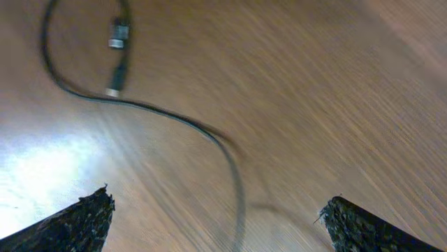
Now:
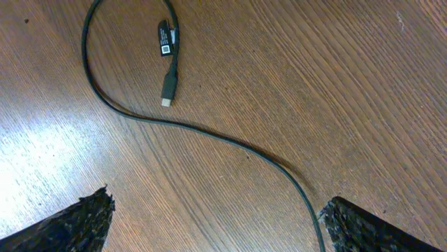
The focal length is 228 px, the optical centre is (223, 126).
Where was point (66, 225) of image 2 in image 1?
on the gripper
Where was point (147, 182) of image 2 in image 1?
[115, 174]
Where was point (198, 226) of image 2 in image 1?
[165, 213]
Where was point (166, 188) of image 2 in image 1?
[133, 178]
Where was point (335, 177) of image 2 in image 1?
[290, 150]
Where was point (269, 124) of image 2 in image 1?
[223, 106]
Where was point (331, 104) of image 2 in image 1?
[279, 81]
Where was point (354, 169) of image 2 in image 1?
[307, 141]
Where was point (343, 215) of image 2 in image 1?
on the gripper
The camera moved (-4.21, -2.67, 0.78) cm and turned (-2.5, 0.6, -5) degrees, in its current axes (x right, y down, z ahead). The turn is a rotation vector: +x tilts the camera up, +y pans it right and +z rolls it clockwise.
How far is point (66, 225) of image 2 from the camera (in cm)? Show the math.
In image 1: it moves with the camera, so can't triangulate
Estimated depth ≈ 6.7 cm
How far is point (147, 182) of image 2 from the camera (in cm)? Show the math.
In image 1: (115, 174)
Lens distortion: small
With the camera's turn undone = (115, 174) rotated by (2.5, -0.6, 5) degrees = (110, 154)
Disparity in x = 110 - 147 = -37 px
Pixels from centre = 110 - 223 = -113 px
Depth = (focal length * move right - pixels from centre * move ahead) / disparity = (228 * (-4.21) - (-113) * 0.78) / (-37) = (-959.88 - (-88.14)) / (-37) = -871.74 / (-37) = 23.6 cm
